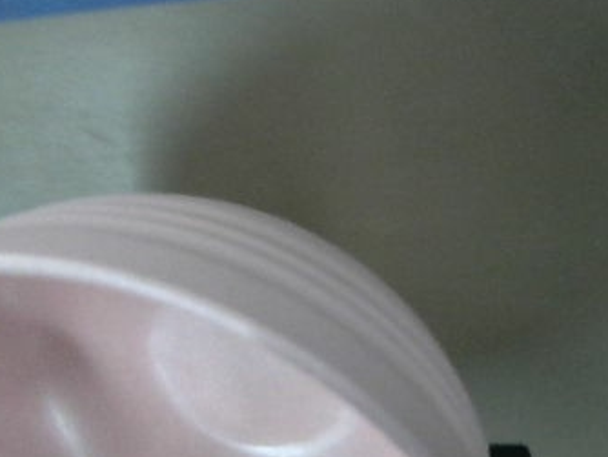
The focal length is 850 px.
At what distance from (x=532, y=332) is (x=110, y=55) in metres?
0.109

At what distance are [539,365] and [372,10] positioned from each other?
0.090m

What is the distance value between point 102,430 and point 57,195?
0.053 metres

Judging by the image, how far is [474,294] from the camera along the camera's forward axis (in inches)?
7.34

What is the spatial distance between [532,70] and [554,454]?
0.098 meters

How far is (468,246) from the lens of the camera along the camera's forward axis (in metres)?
0.181

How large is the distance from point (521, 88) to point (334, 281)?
0.197 feet

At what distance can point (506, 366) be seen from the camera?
19.4 cm

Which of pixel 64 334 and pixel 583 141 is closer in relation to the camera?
pixel 583 141

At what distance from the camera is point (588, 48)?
0.155 m

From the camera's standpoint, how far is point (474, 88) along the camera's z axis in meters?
0.164

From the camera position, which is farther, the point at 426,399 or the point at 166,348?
the point at 166,348

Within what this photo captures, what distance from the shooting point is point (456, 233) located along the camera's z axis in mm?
180

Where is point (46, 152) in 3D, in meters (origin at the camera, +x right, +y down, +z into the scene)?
(-0.056, -0.017, 0.195)

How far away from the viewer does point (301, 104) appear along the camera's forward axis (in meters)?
0.175

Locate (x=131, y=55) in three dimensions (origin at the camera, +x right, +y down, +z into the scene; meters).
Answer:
(-0.035, -0.036, 0.179)

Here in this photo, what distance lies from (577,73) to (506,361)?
0.070 metres

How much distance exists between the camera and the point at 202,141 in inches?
7.27

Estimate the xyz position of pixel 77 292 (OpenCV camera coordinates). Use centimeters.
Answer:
(-4.5, 1.3, 18.0)

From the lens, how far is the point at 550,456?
204 millimetres

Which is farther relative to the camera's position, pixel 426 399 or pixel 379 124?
pixel 379 124

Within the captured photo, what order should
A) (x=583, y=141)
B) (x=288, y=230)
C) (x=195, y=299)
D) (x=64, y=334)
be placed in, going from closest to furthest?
(x=195, y=299)
(x=288, y=230)
(x=583, y=141)
(x=64, y=334)

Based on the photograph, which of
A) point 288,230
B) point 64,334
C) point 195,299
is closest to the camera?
point 195,299
